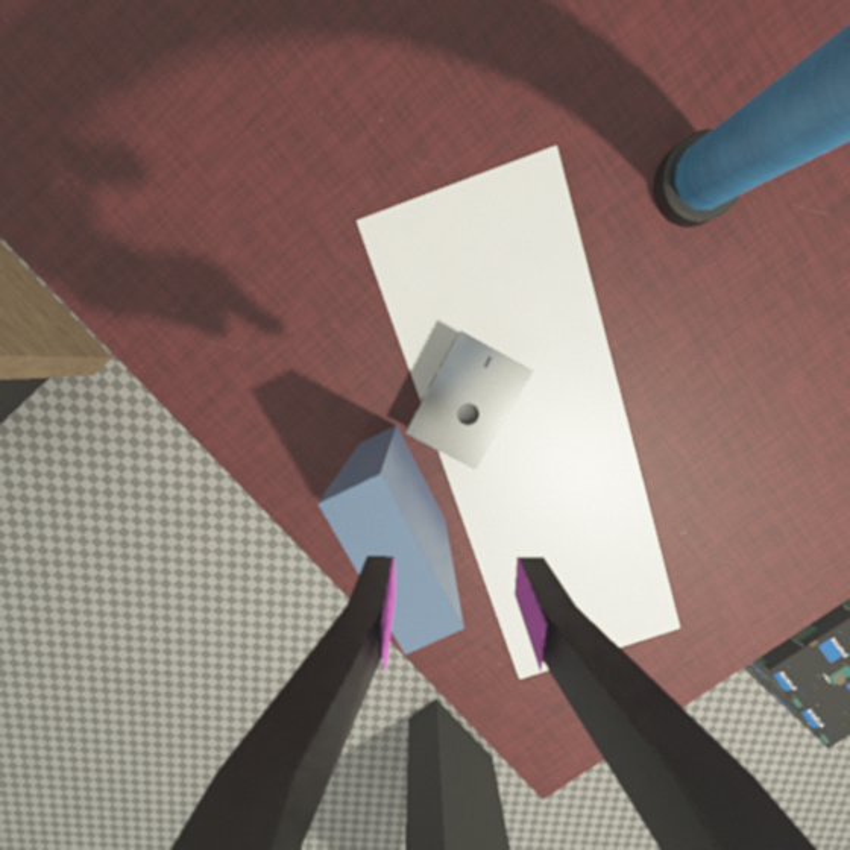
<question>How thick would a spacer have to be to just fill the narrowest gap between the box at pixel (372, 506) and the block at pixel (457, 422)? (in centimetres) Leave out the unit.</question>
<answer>1.0</answer>
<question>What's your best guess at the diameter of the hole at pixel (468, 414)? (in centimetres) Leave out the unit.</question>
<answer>2.5</answer>
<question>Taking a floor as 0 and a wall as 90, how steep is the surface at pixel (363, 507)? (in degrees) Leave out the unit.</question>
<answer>0</answer>
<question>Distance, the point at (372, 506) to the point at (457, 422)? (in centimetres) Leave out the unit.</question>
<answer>17.4</answer>
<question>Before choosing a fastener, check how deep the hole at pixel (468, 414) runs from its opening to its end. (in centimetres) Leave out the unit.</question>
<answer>3.8</answer>
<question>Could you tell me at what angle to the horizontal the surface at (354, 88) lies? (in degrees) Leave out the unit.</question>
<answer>0</answer>
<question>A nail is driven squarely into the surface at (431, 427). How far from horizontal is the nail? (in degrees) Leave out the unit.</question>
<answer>90</answer>
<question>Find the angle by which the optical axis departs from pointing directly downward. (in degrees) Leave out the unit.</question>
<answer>10</answer>
